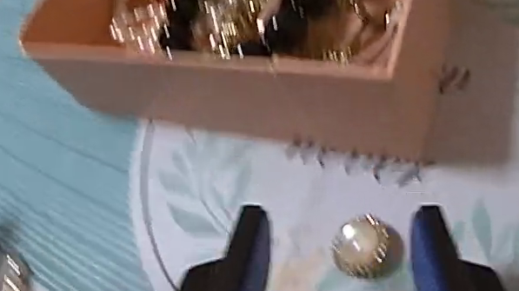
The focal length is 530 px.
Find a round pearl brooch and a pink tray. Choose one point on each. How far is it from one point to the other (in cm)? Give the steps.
Round pearl brooch: pixel (369, 246), depth ≈ 15.8 cm
Pink tray: pixel (249, 82), depth ≈ 16.1 cm
Gap across the image ≈ 6.2 cm
Depth gap = 16.1 − 15.8 = 0.3 cm
Distance = √(gap across the image² + depth gap²) = √(6.2² + 0.3²) = 6.2 cm
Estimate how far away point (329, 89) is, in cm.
14.9
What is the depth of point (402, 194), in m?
0.168
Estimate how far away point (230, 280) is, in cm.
9.1
